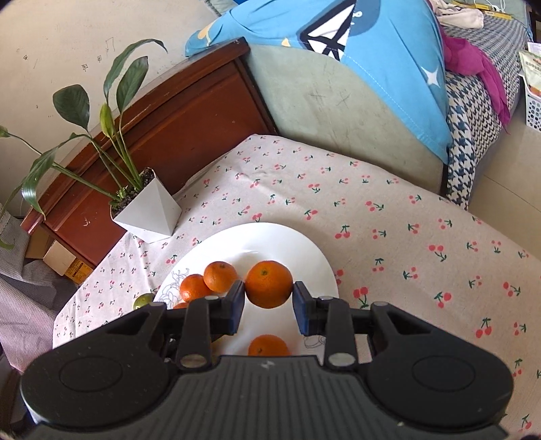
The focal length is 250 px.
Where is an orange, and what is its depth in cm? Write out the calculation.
Pixel: (269, 281)
Edges: (268, 260), (268, 308)
Size in pixels = 308 - 260 = 48 px
True size ≈ 2.6 cm
Depth = focal length × true size / size in pixels = 250 × 2.6 / 48 = 13.5 cm
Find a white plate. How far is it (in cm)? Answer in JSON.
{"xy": [243, 245], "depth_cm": 26.3}
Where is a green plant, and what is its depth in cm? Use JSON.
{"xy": [72, 104], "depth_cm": 26.1}
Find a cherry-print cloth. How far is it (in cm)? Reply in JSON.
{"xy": [393, 242], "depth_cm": 20.0}
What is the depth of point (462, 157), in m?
0.255
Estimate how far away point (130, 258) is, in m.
0.375
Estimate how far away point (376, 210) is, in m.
0.227
